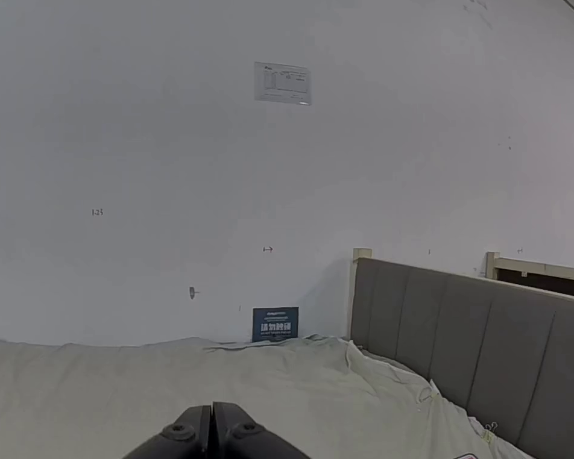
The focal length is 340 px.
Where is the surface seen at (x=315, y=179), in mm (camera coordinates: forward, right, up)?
(1289, 110, 187)

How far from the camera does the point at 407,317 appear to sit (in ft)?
2.92

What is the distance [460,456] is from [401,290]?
0.51 m

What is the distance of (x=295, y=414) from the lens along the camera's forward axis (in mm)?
653

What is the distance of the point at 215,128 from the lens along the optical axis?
117.6 cm

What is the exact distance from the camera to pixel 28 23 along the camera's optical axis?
0.94 meters

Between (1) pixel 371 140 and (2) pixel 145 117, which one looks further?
(1) pixel 371 140

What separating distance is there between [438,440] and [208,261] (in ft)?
2.94

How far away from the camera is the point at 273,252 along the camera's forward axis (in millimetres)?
1239

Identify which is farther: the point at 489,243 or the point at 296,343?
the point at 489,243

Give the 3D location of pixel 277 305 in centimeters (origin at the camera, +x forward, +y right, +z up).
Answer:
(124.3, -3.1, -28.0)

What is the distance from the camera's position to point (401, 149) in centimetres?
140.9

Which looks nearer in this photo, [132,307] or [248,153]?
[132,307]

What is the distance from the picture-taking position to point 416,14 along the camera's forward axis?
1.47 meters

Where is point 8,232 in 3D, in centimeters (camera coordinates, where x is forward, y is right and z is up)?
(94.3, -98.4, 0.8)

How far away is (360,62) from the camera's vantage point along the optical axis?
1.36 m

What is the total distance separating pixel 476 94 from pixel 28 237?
2.12 metres

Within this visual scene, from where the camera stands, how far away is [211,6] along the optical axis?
45.96 inches

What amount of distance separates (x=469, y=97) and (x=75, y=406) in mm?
2005

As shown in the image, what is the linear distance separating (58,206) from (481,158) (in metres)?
1.88

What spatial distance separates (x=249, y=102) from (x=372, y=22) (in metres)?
0.74
